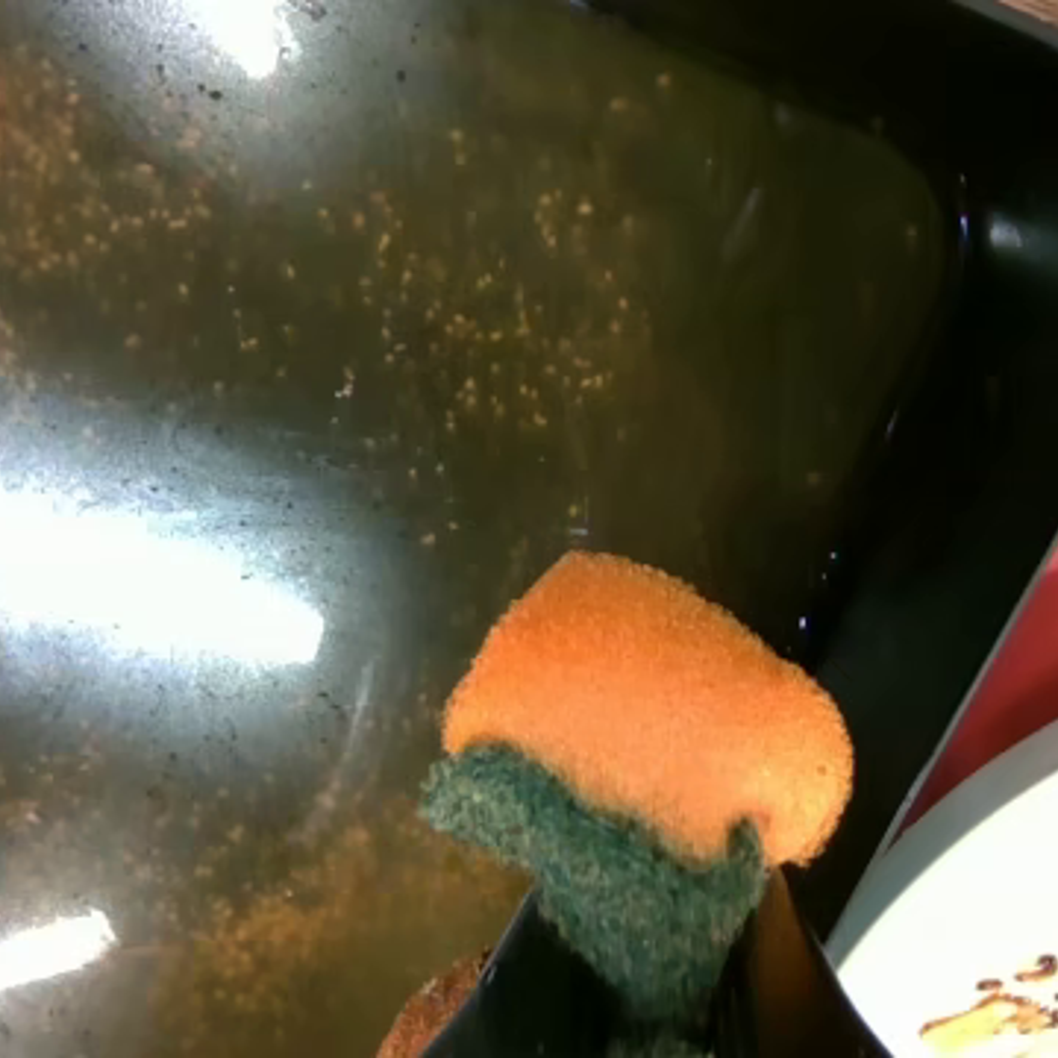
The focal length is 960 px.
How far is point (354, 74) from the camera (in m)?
0.116
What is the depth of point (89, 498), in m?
0.135
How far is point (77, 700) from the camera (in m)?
0.148
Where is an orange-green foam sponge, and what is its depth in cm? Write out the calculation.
Position in the image: (627, 686)
Edges: (492, 634), (847, 792)
Apparent size = √((847 − 492)² + (792 − 634)²) = 389 px
Actual size ≈ 3.5 cm
Depth = focal length × actual size / apparent size = 960 × 3.5 / 389 = 8.6 cm
